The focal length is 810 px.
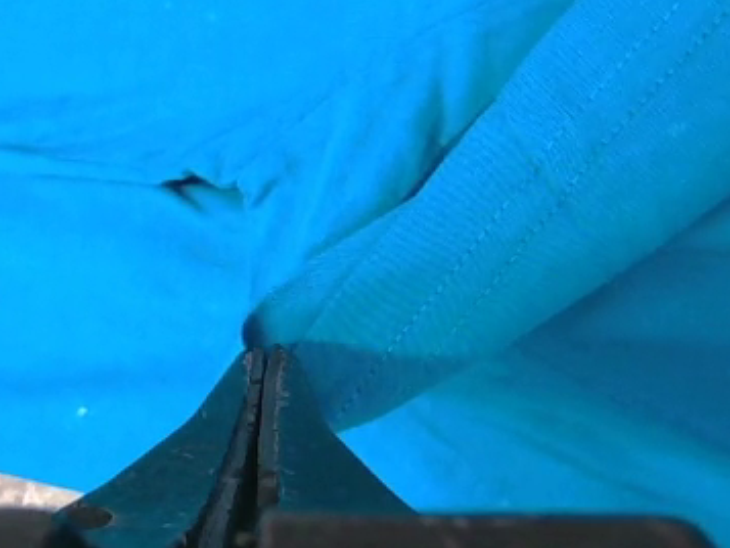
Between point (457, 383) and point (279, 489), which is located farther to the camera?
point (457, 383)

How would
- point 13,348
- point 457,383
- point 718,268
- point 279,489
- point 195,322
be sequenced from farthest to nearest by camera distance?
point 13,348 → point 195,322 → point 457,383 → point 718,268 → point 279,489

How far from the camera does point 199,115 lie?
19.6 centimetres

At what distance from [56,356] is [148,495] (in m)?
0.161

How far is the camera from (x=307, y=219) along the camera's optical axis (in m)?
0.186

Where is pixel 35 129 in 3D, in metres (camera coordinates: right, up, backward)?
(-0.090, 0.039, -0.212)

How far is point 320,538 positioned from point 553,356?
0.498 ft

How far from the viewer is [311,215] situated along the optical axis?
0.185 meters

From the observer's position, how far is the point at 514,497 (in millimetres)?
193

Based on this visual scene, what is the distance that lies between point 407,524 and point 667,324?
151 mm

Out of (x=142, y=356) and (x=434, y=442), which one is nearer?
(x=434, y=442)

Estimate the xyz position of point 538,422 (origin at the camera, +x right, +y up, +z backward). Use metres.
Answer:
(0.039, -0.033, -0.185)

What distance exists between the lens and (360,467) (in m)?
0.093

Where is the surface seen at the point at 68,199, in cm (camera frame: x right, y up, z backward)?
(-8.1, 2.0, -21.3)

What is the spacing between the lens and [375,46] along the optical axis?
17.7 cm

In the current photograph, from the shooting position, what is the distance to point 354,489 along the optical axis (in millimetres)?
84

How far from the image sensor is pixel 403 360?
6.34 inches

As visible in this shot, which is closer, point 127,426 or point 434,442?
point 434,442

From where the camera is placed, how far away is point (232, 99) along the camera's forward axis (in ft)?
0.631

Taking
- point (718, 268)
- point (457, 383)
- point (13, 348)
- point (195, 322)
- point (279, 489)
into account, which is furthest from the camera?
point (13, 348)

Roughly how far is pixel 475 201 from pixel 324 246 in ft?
0.138

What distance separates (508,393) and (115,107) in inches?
4.74

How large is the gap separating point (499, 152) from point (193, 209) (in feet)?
0.273
